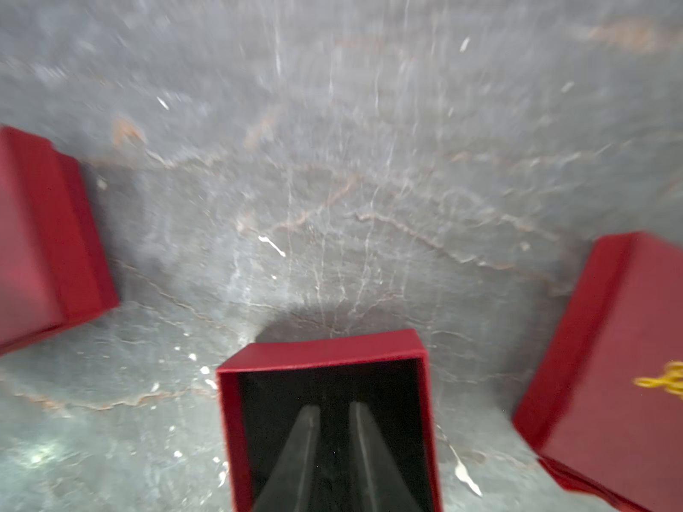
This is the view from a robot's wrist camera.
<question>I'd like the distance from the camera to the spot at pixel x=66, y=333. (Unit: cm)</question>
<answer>15.5 cm.</answer>
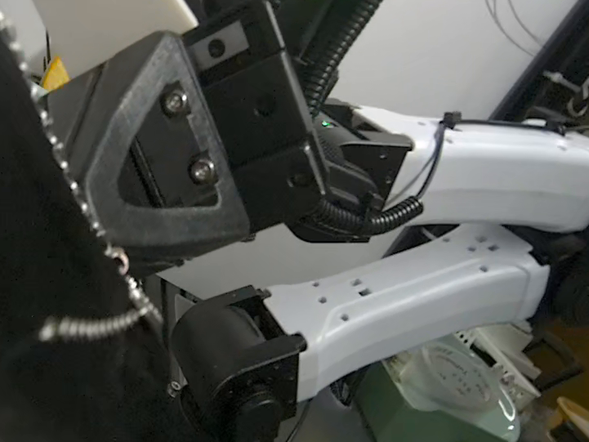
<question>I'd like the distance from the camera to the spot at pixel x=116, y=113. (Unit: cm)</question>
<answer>12.9 cm.</answer>
